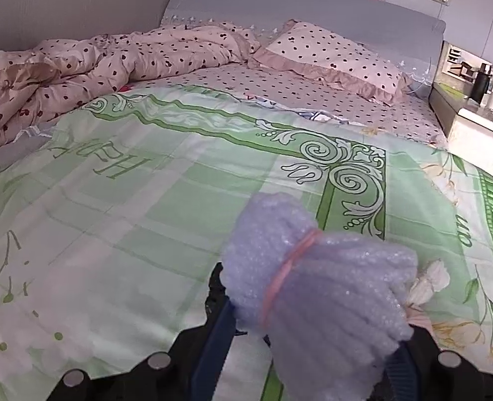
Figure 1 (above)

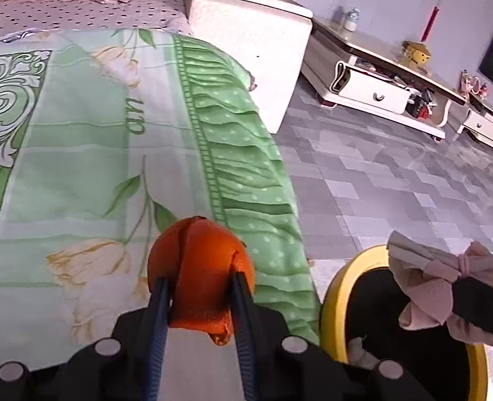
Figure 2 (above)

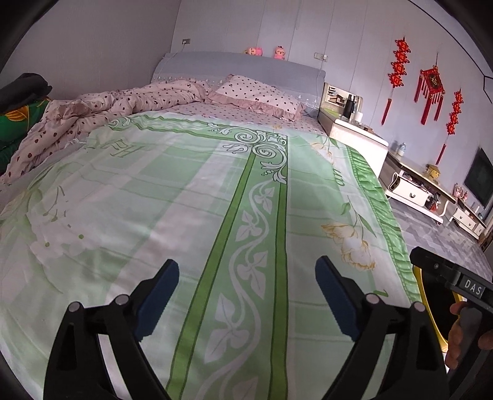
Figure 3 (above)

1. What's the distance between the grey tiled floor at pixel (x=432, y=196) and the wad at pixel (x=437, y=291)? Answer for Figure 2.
Roughly 1798 millimeters
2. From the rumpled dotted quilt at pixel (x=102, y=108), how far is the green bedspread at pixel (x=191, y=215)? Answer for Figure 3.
Roughly 1098 millimeters
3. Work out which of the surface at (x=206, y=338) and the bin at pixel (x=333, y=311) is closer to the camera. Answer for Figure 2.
The surface at (x=206, y=338)
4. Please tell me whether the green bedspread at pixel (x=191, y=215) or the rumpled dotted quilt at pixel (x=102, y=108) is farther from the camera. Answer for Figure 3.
The rumpled dotted quilt
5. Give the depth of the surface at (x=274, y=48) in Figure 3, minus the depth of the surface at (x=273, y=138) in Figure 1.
1010 millimeters
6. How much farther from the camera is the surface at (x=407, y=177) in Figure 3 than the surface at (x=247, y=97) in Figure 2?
1051 millimeters
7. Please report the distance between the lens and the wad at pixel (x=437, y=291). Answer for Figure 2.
Roughly 132 millimeters
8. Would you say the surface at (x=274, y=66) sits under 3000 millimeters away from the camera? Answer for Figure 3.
Yep
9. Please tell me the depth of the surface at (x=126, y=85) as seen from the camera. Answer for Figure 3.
Roughly 1442 millimeters
